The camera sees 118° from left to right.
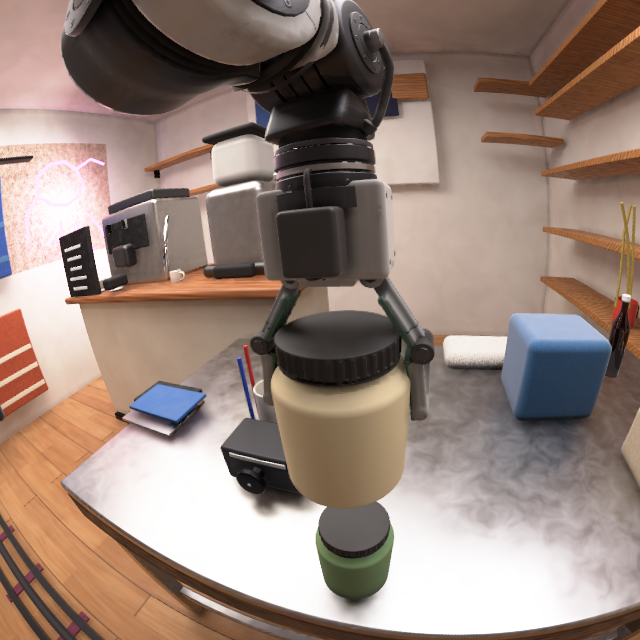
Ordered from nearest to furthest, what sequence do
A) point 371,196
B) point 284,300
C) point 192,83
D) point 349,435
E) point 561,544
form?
point 192,83
point 371,196
point 349,435
point 284,300
point 561,544

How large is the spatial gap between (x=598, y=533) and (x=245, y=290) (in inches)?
52.20

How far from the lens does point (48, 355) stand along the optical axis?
2226 millimetres

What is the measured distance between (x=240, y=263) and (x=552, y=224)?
9.332 ft

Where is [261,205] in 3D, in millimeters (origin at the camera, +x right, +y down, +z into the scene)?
(-35, -68, 174)

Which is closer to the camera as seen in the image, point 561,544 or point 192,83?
point 192,83

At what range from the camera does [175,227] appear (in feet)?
5.55

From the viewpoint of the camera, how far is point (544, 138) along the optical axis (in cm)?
177.2

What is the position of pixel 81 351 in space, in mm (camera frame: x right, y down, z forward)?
(-2533, 335, 2621)

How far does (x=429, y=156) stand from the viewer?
245.9 centimetres

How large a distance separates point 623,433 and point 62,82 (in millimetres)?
3977

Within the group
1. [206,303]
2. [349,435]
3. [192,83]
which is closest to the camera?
[192,83]

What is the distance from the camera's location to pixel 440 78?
2.23 metres

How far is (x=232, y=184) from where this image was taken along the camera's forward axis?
145.3cm

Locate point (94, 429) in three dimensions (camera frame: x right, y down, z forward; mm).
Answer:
(-1828, 888, 1954)

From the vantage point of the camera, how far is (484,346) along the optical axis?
911mm

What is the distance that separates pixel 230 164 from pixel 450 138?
2.22m

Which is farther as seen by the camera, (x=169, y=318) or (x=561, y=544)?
(x=169, y=318)

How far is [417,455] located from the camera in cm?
60.2

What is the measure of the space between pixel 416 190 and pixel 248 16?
3065 mm

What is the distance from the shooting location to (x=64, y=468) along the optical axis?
1493 mm

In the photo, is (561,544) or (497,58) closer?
(561,544)

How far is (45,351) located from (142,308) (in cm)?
181.6
